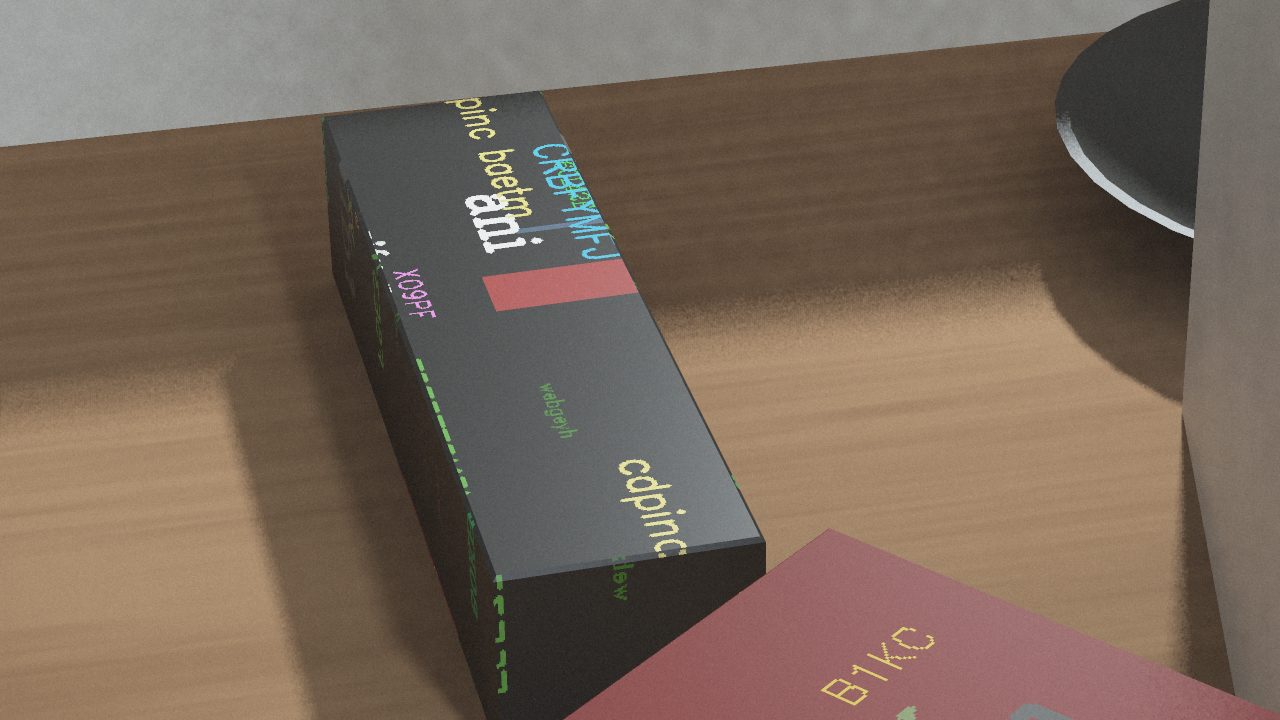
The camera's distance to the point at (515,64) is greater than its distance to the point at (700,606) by 0.297 m.
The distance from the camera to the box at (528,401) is 0.638 m.
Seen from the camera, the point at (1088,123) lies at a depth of 0.772 m.
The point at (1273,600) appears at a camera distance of 0.573 m.
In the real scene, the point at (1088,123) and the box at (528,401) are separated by 0.188 m, point to point.
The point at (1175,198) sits 0.767 m from the camera.
